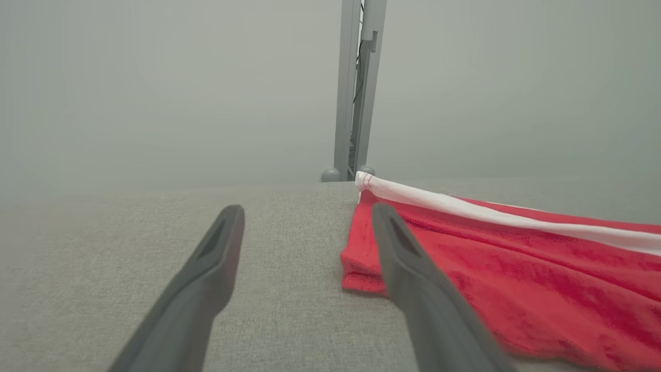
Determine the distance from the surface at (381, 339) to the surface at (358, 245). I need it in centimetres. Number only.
7.8
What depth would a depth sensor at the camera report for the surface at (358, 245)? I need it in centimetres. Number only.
25.9
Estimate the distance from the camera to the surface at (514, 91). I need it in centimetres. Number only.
64.2
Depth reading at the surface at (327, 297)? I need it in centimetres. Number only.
22.4
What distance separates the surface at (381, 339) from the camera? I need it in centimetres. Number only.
19.8
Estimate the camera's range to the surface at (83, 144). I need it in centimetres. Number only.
58.9
